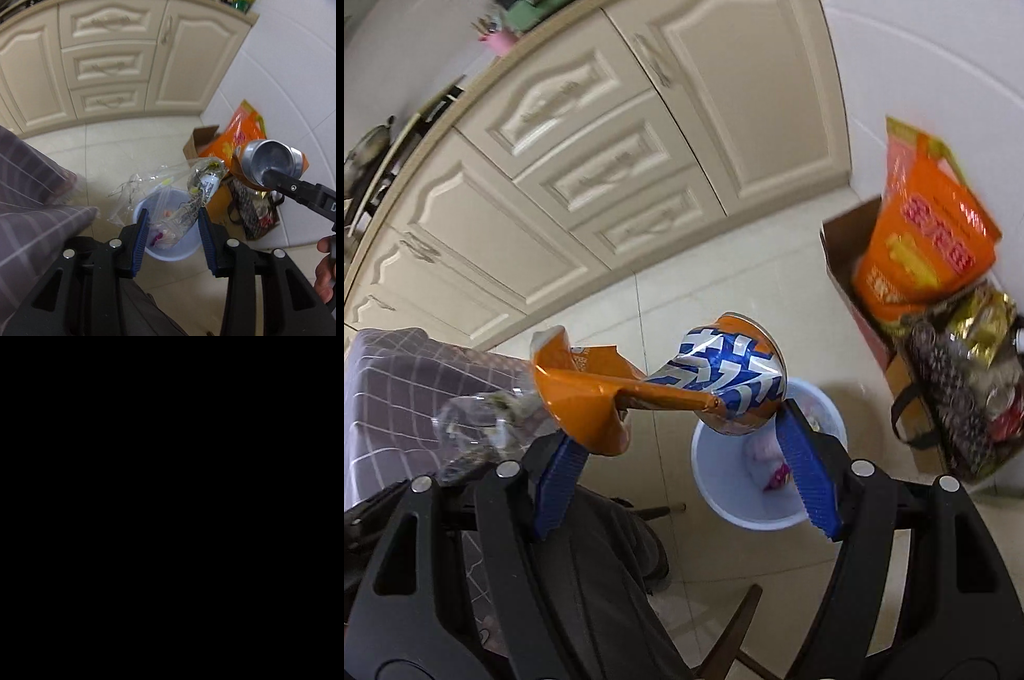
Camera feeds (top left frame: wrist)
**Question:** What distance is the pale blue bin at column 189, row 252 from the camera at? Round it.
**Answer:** About 46 cm.

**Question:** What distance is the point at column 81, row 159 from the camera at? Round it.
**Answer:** About 78 cm.

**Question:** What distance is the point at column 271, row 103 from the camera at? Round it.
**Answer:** About 53 cm.

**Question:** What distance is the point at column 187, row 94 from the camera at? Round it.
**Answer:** About 86 cm.

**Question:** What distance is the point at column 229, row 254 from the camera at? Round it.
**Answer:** About 7 cm.

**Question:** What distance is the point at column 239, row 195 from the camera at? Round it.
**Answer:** About 56 cm.

